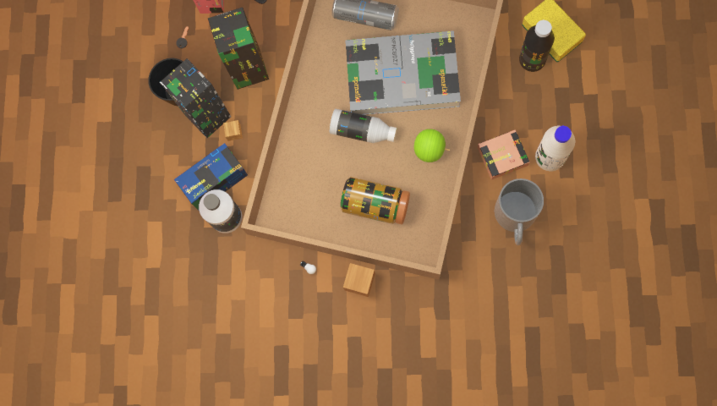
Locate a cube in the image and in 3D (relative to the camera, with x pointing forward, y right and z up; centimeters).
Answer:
(232, 130), at (193.1, -25.9, 14.9)

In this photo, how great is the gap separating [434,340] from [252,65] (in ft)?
2.158

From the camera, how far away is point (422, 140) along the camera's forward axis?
186.8cm

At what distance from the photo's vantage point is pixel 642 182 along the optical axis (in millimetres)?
1894

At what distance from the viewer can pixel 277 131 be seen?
6.325ft

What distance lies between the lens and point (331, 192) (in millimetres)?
1920

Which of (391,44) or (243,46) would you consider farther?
(391,44)

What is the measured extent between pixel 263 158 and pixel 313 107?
0.173 m

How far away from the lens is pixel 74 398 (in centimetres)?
186.0

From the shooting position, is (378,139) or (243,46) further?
(378,139)

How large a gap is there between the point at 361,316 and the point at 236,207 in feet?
1.082

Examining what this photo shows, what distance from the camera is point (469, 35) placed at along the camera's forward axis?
1.978m

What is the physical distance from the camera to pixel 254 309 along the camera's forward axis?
187.9 cm

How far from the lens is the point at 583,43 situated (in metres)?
1.964

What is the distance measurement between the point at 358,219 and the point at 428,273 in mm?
189

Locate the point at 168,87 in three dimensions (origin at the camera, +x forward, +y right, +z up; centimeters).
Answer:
(177.4, -35.9, 21.8)

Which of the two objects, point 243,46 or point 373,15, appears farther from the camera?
point 373,15

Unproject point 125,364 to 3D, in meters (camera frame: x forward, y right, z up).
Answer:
(1.870, -0.465, -0.321)
